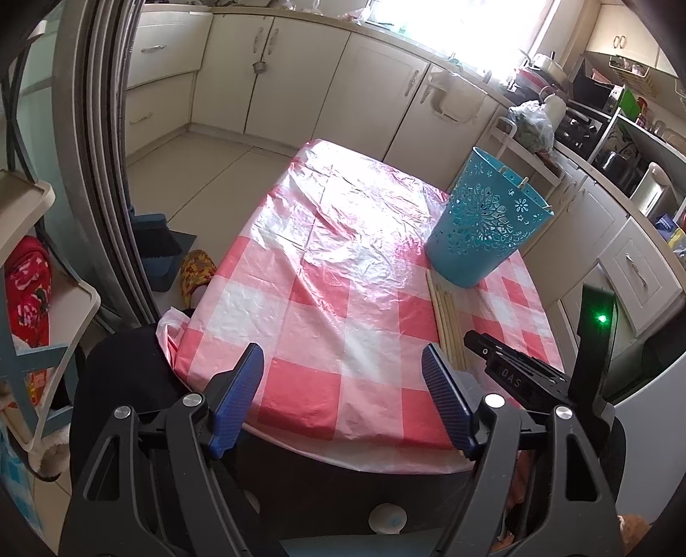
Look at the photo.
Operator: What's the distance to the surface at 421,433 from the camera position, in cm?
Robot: Its depth is about 18.3cm.
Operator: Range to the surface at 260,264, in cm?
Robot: About 24.4cm.
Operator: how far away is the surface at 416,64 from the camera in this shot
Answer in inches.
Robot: That's 32.8in.
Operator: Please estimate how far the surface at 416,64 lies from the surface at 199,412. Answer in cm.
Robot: I get 129.7cm.
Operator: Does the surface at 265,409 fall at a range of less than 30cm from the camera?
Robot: yes
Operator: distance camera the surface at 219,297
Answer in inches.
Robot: That's 8.0in.
